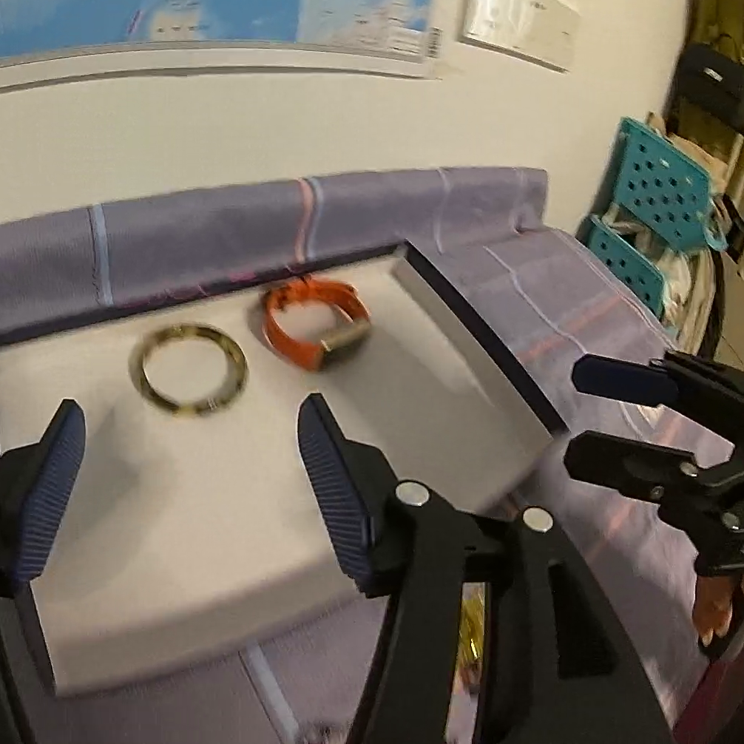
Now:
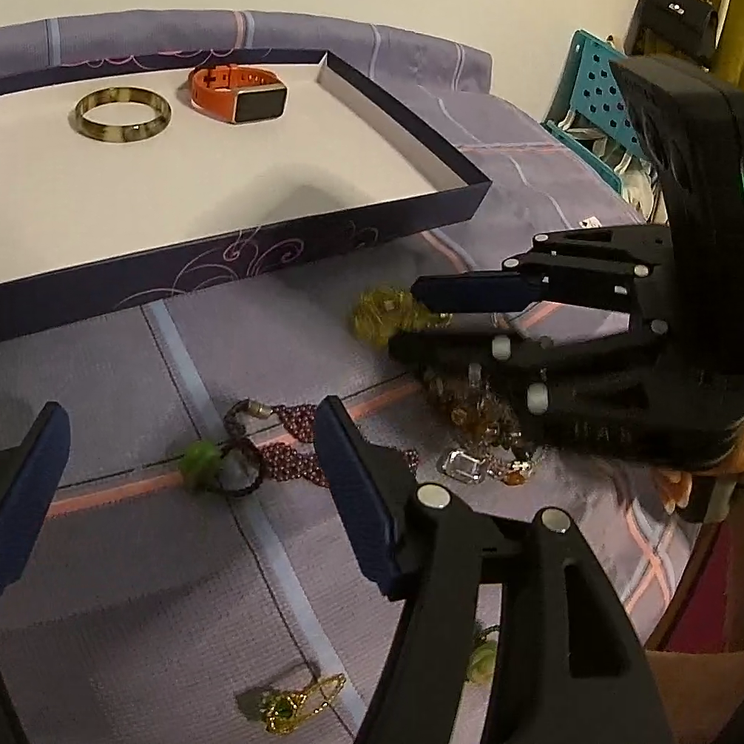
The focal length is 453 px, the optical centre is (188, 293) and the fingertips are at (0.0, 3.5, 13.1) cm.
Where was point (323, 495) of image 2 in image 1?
out of view
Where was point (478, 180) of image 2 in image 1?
[560, 428]
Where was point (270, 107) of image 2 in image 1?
[353, 349]
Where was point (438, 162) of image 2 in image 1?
[523, 403]
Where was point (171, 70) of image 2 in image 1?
[240, 290]
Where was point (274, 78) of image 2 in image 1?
[353, 298]
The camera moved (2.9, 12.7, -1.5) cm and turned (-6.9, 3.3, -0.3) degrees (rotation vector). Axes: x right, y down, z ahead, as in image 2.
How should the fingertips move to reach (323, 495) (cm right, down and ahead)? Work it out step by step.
In image 1: out of view, so can't triangulate
Estimated depth ≈ 13.7 cm
Right of the camera ≈ 4.5 cm
Down from the camera ≈ 6.8 cm
Offset = (right, down, depth) - fingertips = (4.5, 6.8, 13.7) - (0.0, 3.5, 13.1) = (4.5, 3.3, 0.6) cm
Between the fingers? no
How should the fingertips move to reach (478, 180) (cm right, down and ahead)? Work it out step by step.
In image 1: (560, 428)
Lens distortion: too large to triangulate
Estimated depth ≈ 23.7 cm
Right of the camera ≈ 18.2 cm
Down from the camera ≈ -7.1 cm
Offset = (right, down, depth) - fingertips = (18.2, -7.1, 23.7) - (0.0, 3.5, 13.1) = (18.2, -10.6, 10.6) cm
Between the fingers? no
